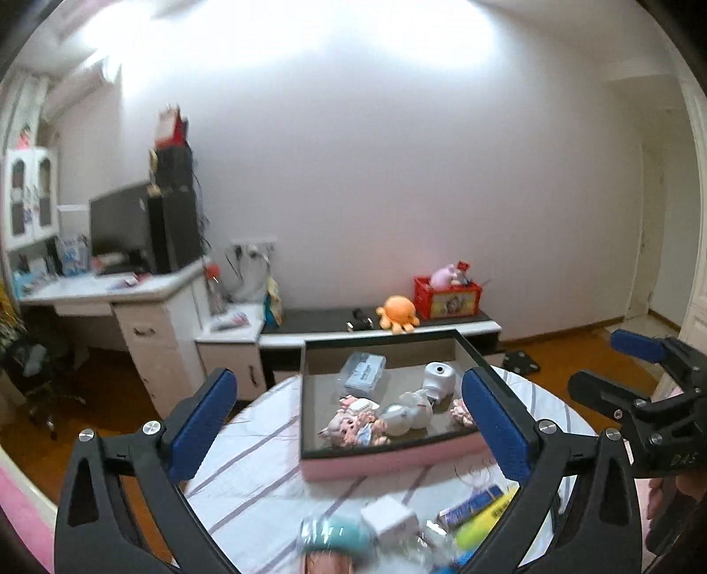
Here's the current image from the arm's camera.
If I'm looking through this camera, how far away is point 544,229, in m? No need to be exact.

1.4

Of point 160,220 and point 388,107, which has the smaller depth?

point 160,220

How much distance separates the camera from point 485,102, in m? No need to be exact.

1.2

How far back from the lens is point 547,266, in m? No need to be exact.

1.5

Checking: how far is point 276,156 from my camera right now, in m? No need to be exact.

1.2

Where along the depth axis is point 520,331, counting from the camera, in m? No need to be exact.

1.7

